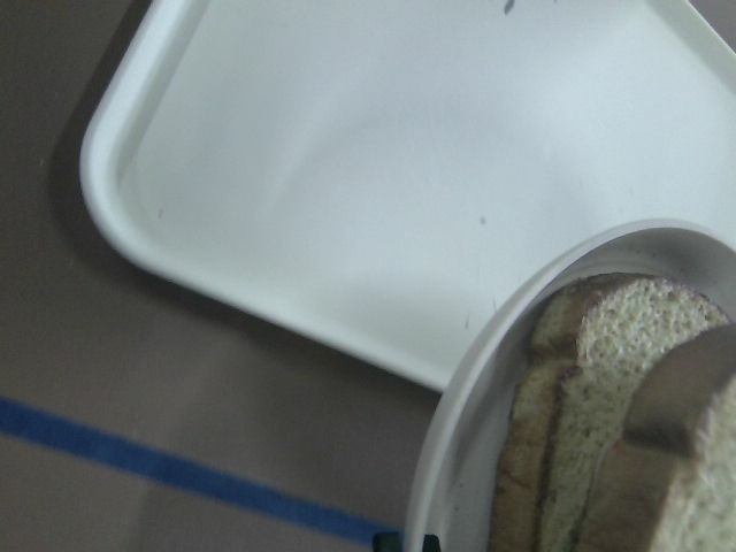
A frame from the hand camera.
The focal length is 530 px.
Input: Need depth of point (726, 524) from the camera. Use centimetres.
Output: 12.9 cm
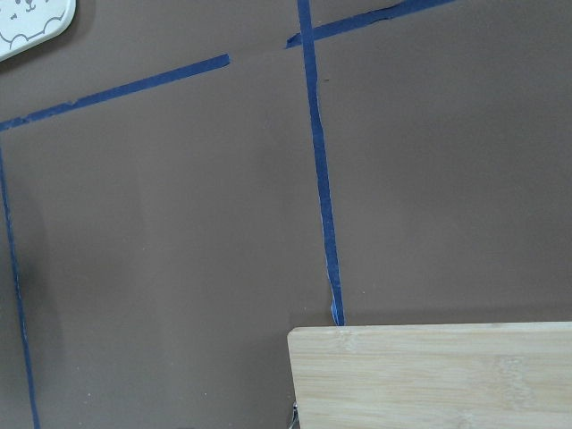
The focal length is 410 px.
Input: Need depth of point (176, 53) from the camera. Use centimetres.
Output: 38.2 cm
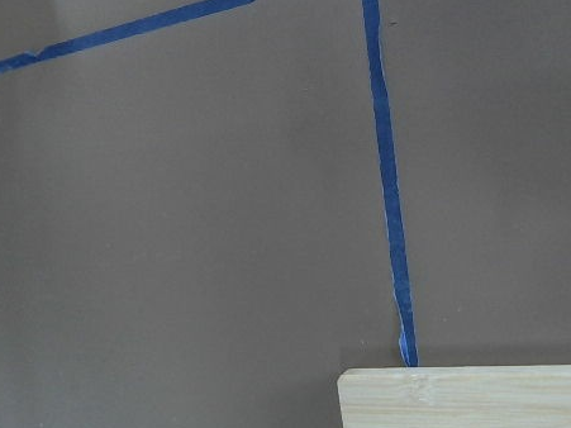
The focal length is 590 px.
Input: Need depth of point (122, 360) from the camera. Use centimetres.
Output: 44.3 cm
